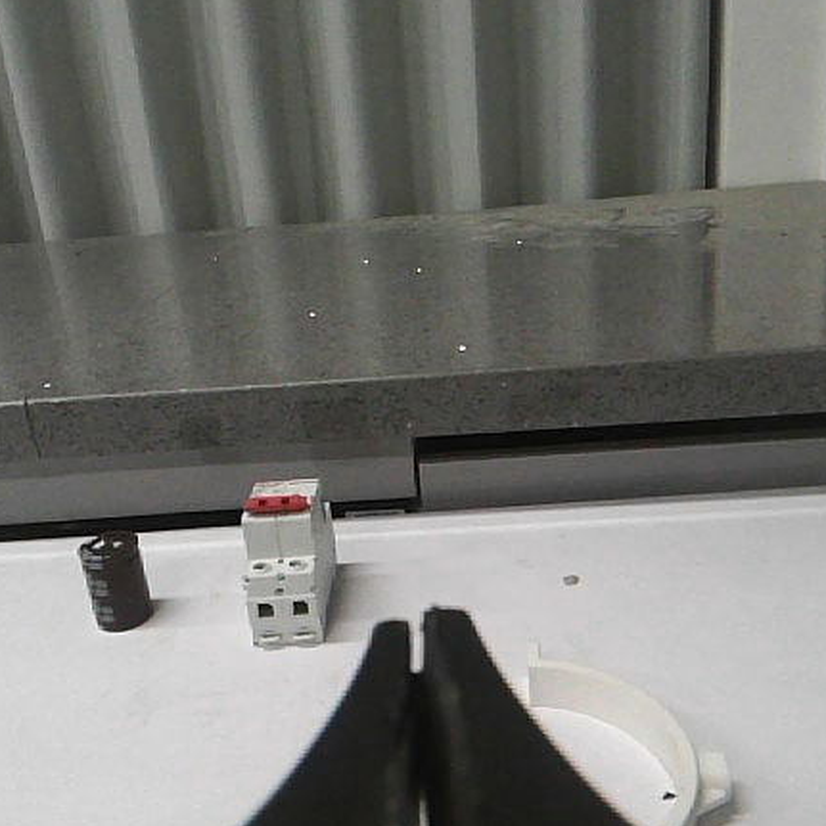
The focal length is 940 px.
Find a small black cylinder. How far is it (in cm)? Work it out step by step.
Position in the image: (115, 581)
Edge pixels: (105, 533), (127, 630)
Size in the image = sqrt((127 - 105)^2 + (630 - 533)^2) = 99 px
Physical size ≈ 5.4 cm
Depth = focal length * physical size / size in the image = 940 * 5.4 / 99 = 51.3 cm
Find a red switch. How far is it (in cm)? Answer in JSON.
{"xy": [282, 504], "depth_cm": 47.4}
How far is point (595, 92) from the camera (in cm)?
106.0
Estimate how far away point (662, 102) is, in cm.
109.7
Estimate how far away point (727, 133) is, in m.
1.107
